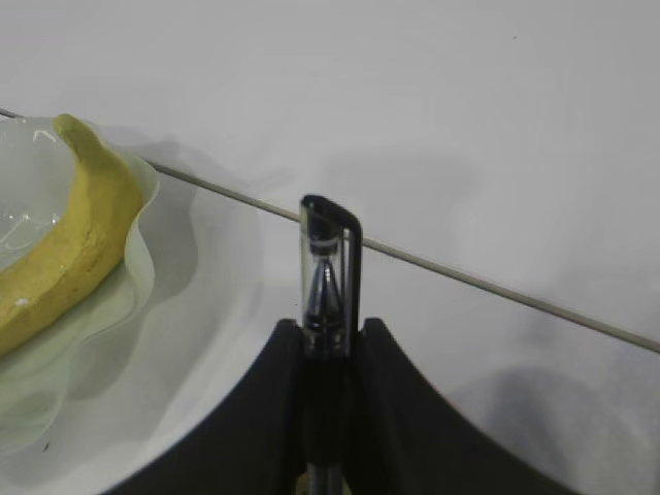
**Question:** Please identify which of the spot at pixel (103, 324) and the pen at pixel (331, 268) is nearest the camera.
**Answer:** The pen at pixel (331, 268).

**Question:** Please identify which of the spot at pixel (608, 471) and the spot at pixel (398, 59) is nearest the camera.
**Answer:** The spot at pixel (608, 471).

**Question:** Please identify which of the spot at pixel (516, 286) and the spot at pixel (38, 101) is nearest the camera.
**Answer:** The spot at pixel (516, 286).

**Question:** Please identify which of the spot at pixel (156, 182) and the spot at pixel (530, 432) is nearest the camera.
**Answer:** The spot at pixel (530, 432).

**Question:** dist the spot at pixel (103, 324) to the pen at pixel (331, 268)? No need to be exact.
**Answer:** 10 in.

